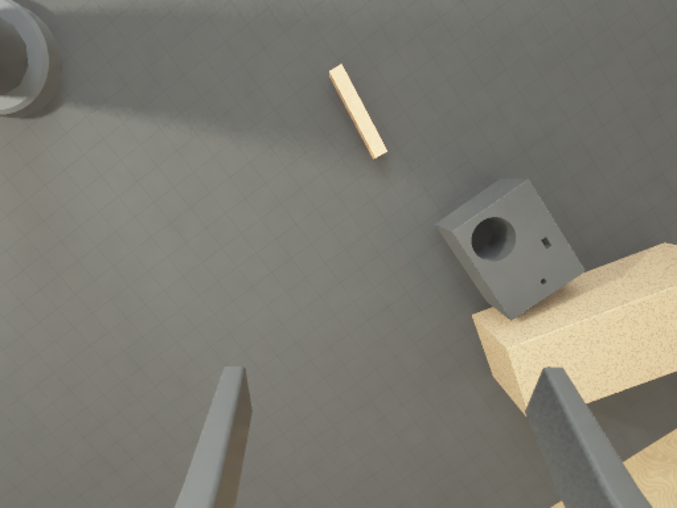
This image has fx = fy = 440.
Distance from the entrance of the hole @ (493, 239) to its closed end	0.05m
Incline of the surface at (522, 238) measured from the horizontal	2°
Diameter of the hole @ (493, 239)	0.03m
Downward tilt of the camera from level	80°
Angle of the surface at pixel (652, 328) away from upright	90°
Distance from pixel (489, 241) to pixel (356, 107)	0.16m
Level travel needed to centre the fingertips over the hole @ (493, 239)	0.11m
